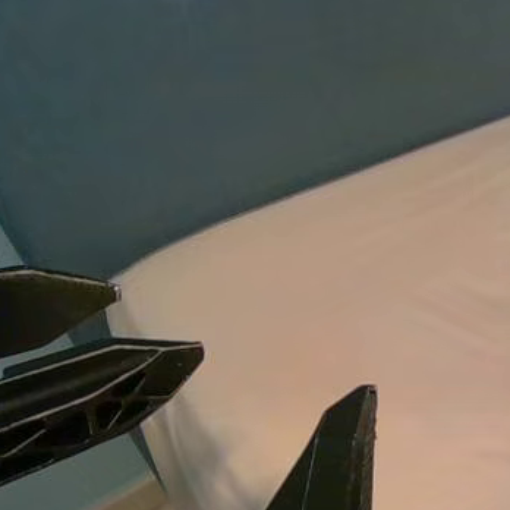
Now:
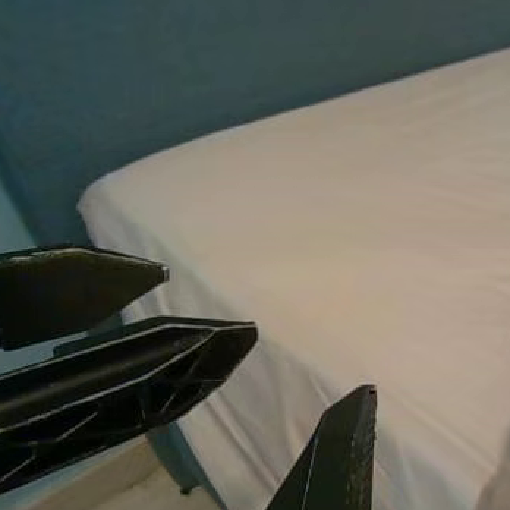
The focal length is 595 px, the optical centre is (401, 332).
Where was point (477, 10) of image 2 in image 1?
[499, 75]
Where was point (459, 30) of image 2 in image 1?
[480, 95]
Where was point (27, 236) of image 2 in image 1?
hidden
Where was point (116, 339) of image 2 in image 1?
on the gripper
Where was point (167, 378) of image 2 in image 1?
on the gripper
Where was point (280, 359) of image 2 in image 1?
out of view
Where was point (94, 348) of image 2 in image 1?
on the gripper
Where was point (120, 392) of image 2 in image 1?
on the gripper
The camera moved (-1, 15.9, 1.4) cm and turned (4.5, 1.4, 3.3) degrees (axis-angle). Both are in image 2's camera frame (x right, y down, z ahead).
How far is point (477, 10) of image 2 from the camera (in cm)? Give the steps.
Match in image 1: (499, 75)
Lens distortion: small
With the camera's turn undone = (499, 75) rotated by (-4.5, -1.4, -3.3) degrees = (468, 125)
Parallax in y = 125 - 10 = 115 px
Pixels from centre = 125 - 332 = -207 px
Depth = (focal length * move down - pixels from centre * move ahead) / parallax = (595 * 15.9 - (-207) * 1.4) / 115 = (9460.5 - (-289.8)) / 115 = 9750.3 / 115 = 84.8 cm
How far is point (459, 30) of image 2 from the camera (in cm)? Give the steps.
Match in image 1: (480, 95)
Lens distortion: small
With the camera's turn undone = (480, 95) rotated by (-4.5, -1.4, -3.3) degrees = (451, 145)
Parallax in y = 145 - 30 = 115 px
Pixels from centre = 145 - 332 = -187 px
Depth = (focal length * move down - pixels from centre * move ahead) / parallax = (595 * 15.9 - (-187) * 1.4) / 115 = (9460.5 - (-261.8)) / 115 = 9722.3 / 115 = 84.5 cm
